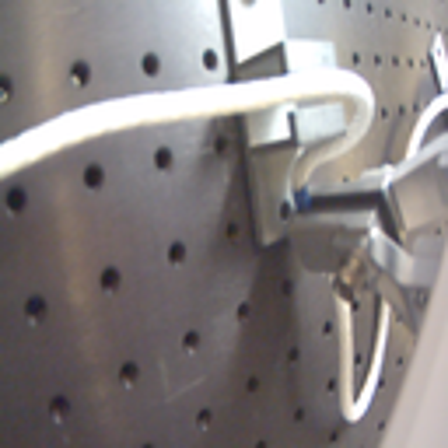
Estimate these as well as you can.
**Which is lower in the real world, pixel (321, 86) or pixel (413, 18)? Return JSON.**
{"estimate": "pixel (413, 18)"}

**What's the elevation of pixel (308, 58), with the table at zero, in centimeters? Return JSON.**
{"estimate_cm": 2.8}

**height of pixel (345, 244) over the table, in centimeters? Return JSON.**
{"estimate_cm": 4.4}

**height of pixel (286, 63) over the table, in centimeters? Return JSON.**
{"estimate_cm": 2.8}

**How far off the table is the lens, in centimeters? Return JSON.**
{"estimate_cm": 11.1}

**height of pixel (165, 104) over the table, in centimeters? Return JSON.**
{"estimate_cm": 2.2}

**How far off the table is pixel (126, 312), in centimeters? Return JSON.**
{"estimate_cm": 0.0}

